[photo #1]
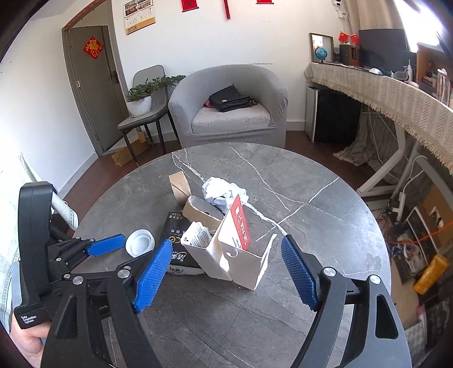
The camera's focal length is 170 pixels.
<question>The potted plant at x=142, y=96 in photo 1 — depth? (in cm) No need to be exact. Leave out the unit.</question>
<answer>103</answer>
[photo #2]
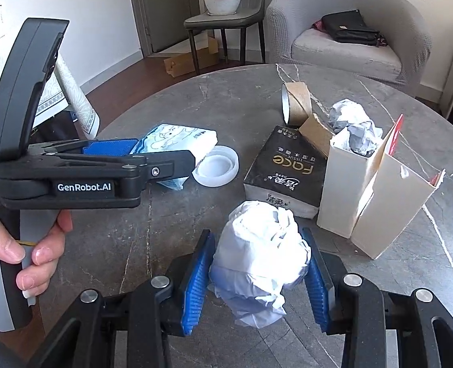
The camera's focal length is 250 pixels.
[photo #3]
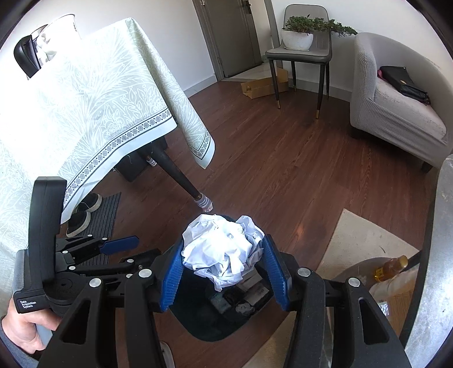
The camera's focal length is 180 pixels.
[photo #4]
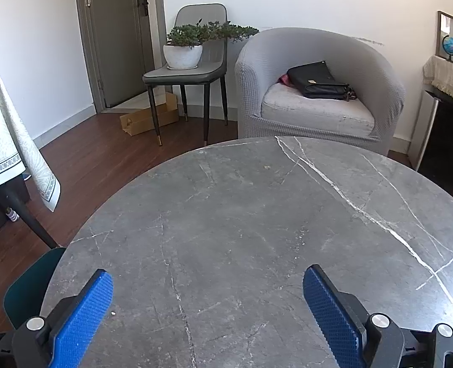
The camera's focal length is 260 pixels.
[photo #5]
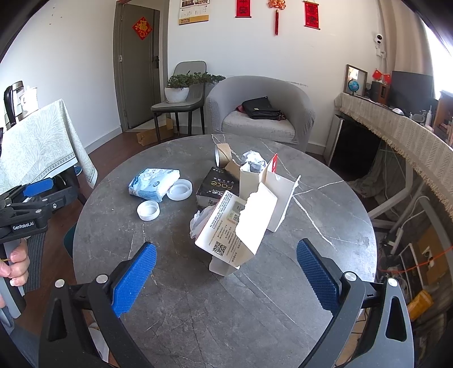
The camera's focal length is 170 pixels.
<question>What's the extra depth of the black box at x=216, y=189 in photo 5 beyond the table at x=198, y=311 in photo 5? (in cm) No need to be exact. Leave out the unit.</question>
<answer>10</answer>
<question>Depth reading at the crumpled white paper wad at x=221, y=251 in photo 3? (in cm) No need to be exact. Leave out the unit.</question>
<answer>10</answer>
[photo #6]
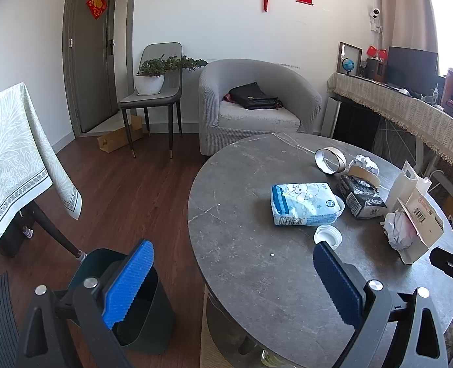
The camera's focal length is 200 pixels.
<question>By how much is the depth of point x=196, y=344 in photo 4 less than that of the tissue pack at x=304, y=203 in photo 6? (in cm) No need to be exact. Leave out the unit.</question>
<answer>7</answer>
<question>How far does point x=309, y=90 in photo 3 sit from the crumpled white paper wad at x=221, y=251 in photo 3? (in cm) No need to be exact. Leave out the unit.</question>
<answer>167</answer>
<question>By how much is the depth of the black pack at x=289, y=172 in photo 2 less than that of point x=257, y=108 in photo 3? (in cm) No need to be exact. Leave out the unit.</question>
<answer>107</answer>
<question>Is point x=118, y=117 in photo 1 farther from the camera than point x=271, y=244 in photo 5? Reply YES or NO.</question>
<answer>YES</answer>
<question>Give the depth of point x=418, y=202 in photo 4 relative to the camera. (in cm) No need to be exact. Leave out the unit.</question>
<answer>26</answer>
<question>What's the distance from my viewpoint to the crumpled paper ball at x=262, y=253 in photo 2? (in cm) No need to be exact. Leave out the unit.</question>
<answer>8</answer>
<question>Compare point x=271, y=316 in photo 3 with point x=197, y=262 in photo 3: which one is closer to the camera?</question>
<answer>point x=197, y=262 in photo 3</answer>
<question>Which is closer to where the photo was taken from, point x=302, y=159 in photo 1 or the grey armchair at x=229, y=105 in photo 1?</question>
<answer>point x=302, y=159 in photo 1</answer>
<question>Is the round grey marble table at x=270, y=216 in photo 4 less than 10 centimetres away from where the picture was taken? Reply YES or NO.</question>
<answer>NO</answer>
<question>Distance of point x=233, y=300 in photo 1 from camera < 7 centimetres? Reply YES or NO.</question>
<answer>NO</answer>
